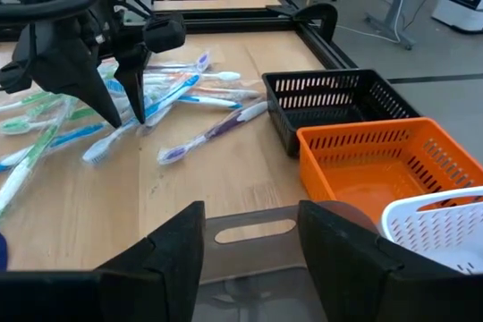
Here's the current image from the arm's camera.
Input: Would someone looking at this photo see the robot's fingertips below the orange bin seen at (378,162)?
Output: Yes.
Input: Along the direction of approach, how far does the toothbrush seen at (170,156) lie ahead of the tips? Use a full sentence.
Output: Along where the gripper points, the separation between its tips and the toothbrush seen at (170,156) is 8.3 in.
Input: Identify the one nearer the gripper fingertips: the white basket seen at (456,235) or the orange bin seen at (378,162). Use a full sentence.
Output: Of the orange bin seen at (378,162) and the white basket seen at (456,235), the fingertips are closer to the white basket.
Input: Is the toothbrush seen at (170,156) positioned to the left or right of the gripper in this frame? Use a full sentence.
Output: The lateral correction needed for the toothbrush seen at (170,156) is to the left.
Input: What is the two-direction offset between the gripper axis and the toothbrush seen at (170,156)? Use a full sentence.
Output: The in-plane displacement from the gripper axis to the toothbrush seen at (170,156) amounts to 2.7 in to the left and 2.0 in down.
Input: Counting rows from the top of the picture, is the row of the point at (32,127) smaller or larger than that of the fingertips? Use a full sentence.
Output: The row number is smaller for the point at (32,127).
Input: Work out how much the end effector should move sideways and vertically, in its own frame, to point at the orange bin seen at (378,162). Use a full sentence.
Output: To center the orange bin seen at (378,162) on the tool axis, the gripper moves 6.5 in to the right and 2.3 in down.
